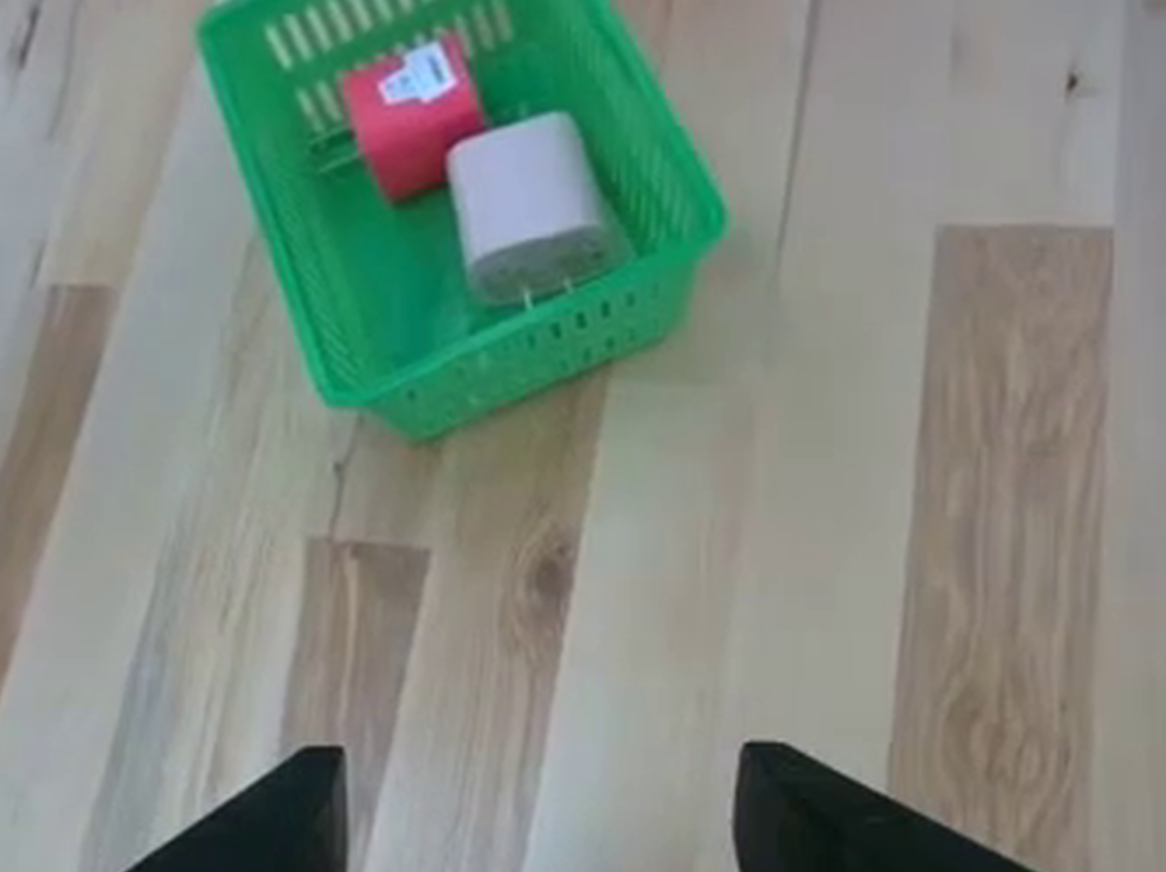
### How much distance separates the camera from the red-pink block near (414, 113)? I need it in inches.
Estimated at 13.8in.

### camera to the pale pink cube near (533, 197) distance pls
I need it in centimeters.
33.1cm.

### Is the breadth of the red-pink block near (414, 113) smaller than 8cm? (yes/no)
Yes.

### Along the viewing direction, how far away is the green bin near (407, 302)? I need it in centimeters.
The depth is 36.5cm.

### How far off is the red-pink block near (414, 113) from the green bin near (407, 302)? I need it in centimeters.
roughly 5.7cm

